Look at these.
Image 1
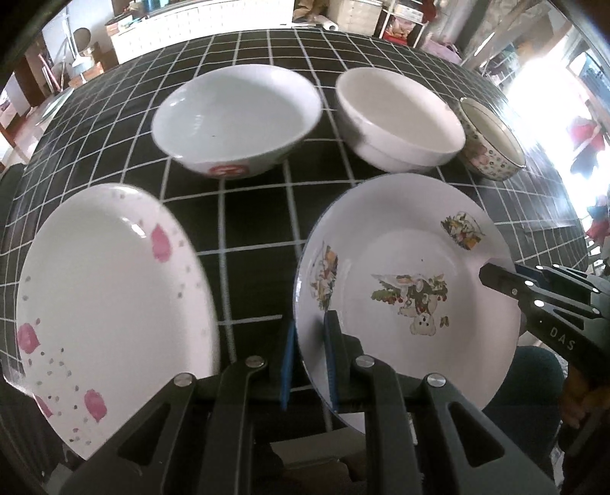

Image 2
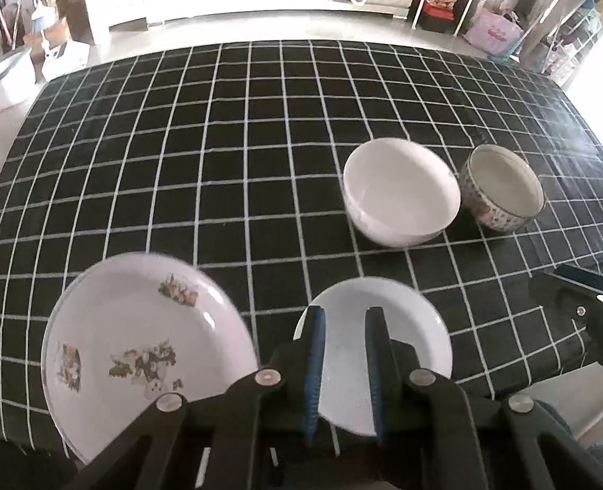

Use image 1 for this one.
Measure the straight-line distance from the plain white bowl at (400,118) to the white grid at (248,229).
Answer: About 6.8 inches.
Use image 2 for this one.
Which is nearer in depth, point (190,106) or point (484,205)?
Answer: Point (484,205), by the look of it.
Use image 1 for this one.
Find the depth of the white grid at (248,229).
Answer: I'd say 6.2 inches.
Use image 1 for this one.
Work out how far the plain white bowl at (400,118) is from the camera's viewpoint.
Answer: 7.2 inches, roughly.
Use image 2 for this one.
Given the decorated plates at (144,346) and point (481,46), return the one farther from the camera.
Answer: Point (481,46) is further away.
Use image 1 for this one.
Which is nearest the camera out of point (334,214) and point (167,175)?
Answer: Point (334,214) is nearer.
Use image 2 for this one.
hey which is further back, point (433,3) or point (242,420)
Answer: Point (433,3), by depth.
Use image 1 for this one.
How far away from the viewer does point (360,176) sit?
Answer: It's 7.2 inches away.
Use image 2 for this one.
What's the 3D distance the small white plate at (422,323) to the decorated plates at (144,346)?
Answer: Roughly 8.8 inches.
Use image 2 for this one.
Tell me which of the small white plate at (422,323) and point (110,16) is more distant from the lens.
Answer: Point (110,16) is farther.
